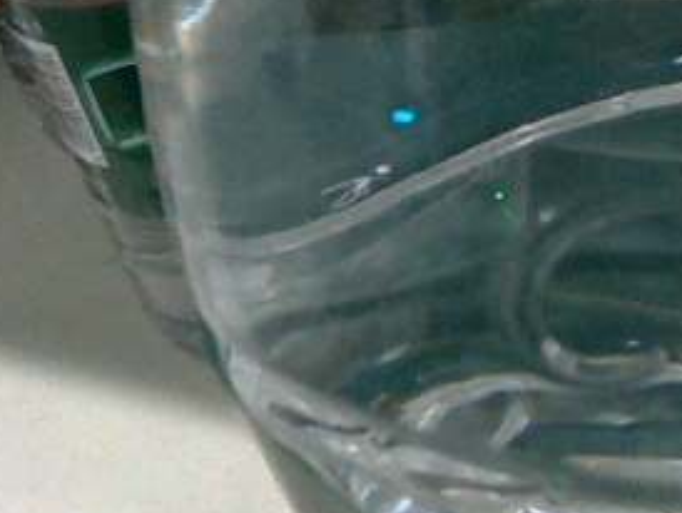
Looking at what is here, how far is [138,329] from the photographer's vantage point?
295mm

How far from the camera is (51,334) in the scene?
0.301m

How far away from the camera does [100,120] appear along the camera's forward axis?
21.1 centimetres

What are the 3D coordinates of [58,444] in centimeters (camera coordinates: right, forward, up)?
(-7.6, 27.0, -5.1)

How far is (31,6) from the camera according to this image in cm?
19.8

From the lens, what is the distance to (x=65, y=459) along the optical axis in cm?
26.5

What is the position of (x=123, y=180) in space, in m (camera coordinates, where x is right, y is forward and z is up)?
(-0.048, 0.223, 0.016)

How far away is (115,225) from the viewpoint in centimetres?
24.5

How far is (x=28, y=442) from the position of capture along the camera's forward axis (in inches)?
10.71

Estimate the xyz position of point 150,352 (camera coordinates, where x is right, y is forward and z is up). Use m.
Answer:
(-0.054, 0.287, -0.028)

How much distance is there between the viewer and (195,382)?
27.5 centimetres

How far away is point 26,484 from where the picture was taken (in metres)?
0.262
